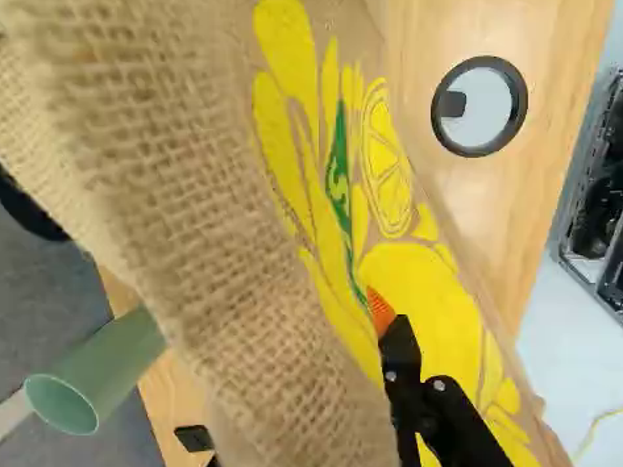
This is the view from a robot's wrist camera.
[INFO] viewer distance to the point at column 559, row 92: 28.0 cm
[INFO] viewer distance to the green tube at pixel column 95, row 372: 35.8 cm
[INFO] viewer distance to the point at column 69, row 457: 49.7 cm
[INFO] viewer distance to the point at column 501, row 32: 28.0 cm
[INFO] viewer distance to the point at column 577, row 316: 100.7 cm
[INFO] viewer distance to the point at column 8, row 263: 42.8 cm
[INFO] nearer of the point at column 609, row 130 and the point at column 23, row 405: The point at column 23, row 405
